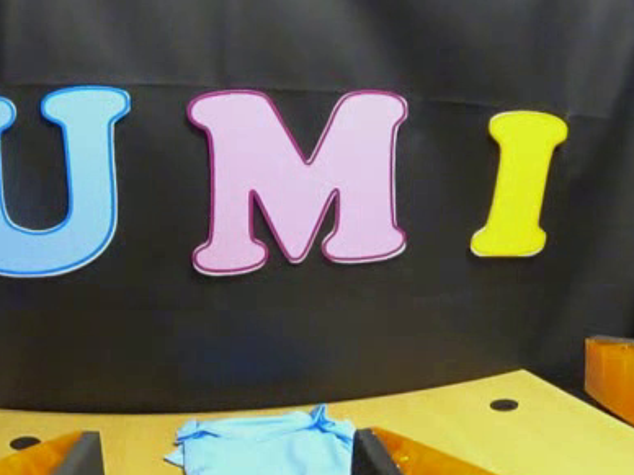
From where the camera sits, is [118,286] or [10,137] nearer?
[10,137]

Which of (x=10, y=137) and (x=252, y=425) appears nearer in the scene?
(x=10, y=137)

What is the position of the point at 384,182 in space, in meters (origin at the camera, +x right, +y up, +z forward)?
(0.111, 0.100, 0.834)

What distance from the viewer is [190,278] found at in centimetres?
79.6

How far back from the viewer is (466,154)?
2.858 feet

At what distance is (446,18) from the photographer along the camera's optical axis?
821 mm

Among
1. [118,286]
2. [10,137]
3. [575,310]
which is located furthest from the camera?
[575,310]

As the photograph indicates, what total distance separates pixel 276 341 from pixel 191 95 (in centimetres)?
47.9

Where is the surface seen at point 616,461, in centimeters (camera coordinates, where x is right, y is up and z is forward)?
(51.5, -42.0, 69.2)

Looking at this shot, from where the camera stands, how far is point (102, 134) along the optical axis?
692mm

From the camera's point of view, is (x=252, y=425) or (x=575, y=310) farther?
(x=575, y=310)

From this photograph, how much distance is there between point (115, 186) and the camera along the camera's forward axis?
0.718m

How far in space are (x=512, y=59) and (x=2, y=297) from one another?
3.270ft

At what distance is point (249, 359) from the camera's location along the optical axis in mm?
873

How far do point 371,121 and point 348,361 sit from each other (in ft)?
1.563

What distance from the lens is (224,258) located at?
2.609 ft

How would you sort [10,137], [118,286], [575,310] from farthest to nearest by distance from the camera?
1. [575,310]
2. [118,286]
3. [10,137]

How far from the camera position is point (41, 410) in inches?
32.44

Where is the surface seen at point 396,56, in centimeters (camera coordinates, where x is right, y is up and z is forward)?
(13.9, 33.2, 80.6)

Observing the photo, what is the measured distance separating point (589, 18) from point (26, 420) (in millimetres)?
1414

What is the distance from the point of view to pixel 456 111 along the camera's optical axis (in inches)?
33.45

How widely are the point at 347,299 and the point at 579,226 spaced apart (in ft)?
1.666

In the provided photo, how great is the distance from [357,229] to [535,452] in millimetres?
526
